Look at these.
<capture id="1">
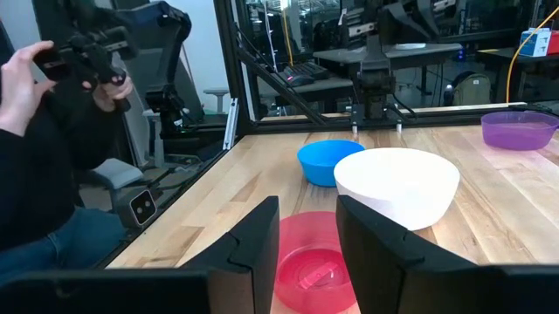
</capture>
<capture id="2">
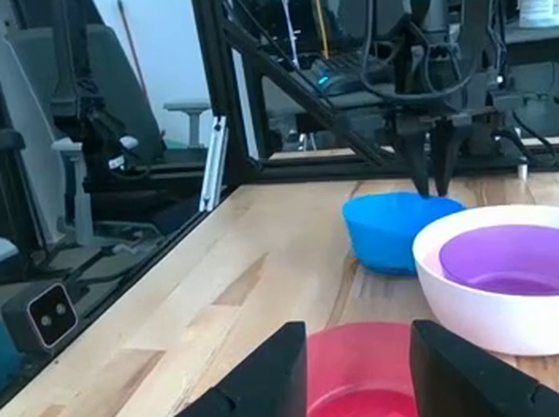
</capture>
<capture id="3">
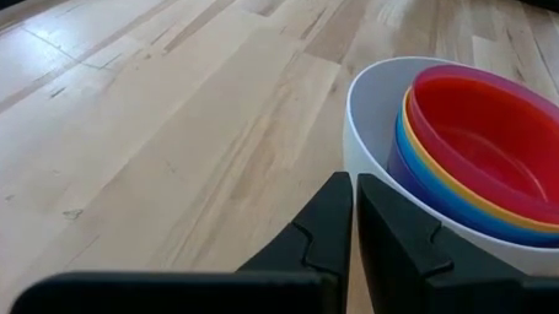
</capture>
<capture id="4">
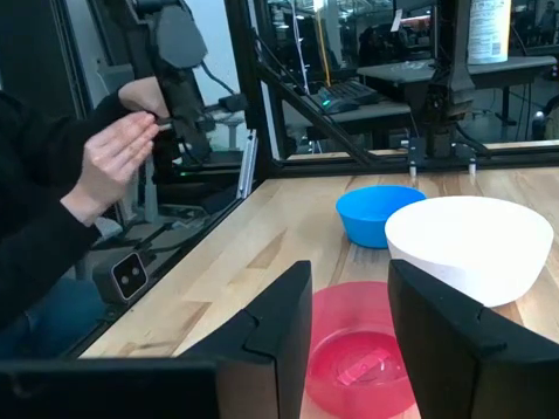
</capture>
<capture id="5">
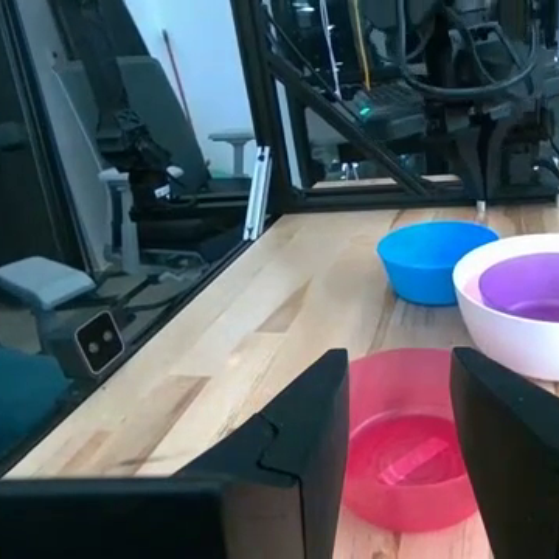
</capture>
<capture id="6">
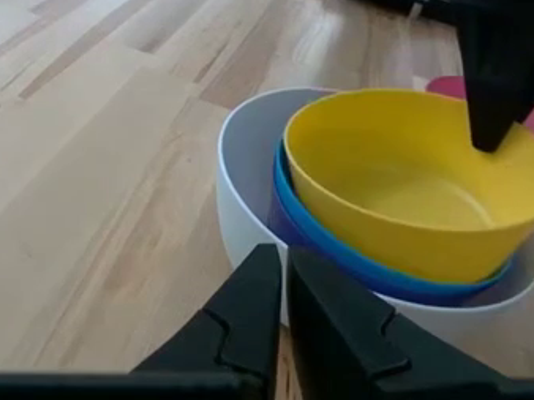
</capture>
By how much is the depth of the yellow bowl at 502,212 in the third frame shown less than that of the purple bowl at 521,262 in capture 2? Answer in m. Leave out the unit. 0.263
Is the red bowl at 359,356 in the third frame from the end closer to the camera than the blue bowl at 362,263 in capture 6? no
